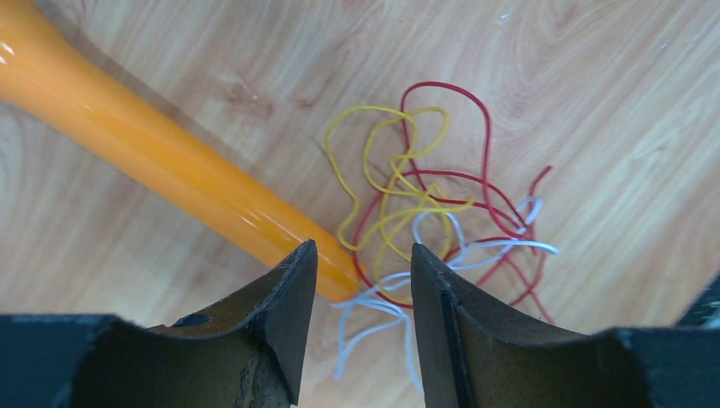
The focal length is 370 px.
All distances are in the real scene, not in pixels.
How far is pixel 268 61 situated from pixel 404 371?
19.4 centimetres

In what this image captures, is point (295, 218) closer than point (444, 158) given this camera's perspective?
Yes

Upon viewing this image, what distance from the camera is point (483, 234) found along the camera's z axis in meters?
0.212

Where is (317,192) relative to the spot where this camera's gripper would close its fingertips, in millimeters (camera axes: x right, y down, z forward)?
(-26, -26, 54)

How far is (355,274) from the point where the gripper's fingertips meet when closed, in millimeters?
43

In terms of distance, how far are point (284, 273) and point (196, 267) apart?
0.125 meters

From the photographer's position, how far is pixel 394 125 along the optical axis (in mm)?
200

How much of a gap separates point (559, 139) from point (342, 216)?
12.9 centimetres

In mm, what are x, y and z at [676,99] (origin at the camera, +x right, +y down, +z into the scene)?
(175, -61, 205)

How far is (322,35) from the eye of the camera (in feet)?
0.629

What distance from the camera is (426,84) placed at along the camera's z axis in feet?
0.649

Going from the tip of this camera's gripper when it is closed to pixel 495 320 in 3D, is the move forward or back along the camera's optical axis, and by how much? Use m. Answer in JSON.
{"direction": "back", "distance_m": 0.073}

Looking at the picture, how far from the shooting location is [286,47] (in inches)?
7.55

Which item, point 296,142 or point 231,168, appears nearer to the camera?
point 231,168

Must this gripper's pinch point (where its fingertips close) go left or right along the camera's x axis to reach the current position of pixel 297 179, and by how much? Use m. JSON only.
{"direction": "left", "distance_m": 0.037}

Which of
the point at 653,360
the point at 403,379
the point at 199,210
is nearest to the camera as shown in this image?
the point at 653,360

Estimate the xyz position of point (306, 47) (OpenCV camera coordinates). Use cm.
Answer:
(-3.2, -8.4, 19.2)

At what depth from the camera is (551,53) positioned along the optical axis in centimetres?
19.8

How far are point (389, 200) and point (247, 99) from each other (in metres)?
0.094

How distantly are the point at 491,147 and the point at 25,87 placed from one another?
221 millimetres

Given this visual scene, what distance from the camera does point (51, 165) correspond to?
195mm

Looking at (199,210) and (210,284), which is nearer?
(199,210)

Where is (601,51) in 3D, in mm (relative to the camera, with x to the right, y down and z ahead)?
(129, -85, 199)

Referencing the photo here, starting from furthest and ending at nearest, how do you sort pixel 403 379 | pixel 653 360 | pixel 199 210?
pixel 403 379, pixel 199 210, pixel 653 360

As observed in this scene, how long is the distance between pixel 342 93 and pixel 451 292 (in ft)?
0.448

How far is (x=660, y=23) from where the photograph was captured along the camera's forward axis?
0.650 feet

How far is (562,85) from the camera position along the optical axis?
0.201 meters
